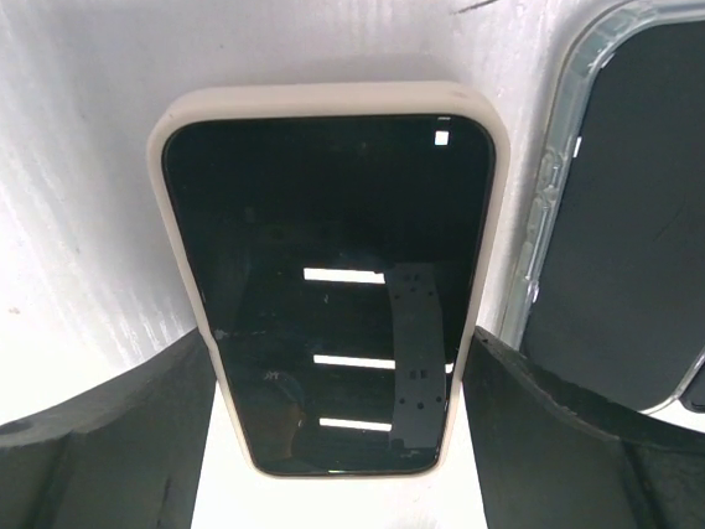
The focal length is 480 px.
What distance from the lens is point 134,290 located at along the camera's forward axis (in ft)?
0.442

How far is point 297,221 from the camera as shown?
10.8 cm

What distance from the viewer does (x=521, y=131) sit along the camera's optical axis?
0.119m

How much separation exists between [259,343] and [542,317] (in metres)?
0.088

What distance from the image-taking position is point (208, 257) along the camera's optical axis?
0.113 metres

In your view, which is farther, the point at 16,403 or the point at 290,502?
the point at 290,502

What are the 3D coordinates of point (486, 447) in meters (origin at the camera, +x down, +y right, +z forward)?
(0.036, 0.026, 0.093)

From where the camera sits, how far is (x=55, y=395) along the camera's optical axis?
0.517 feet

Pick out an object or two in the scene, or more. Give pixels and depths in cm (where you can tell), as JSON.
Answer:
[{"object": "clear case", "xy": [637, 209]}, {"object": "cream case", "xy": [330, 284], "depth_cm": 11.8}]

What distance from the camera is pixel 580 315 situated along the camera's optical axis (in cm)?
15.4

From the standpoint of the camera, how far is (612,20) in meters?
0.102

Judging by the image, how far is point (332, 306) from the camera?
0.399 feet

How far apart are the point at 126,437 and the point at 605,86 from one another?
0.382ft

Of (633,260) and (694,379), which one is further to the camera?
(694,379)

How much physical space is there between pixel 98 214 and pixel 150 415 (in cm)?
6.2

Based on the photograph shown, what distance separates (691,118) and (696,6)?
0.082 feet

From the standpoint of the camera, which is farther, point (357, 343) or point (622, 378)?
point (622, 378)

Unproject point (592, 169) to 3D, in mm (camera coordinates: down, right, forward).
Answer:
(-24, 60, 121)
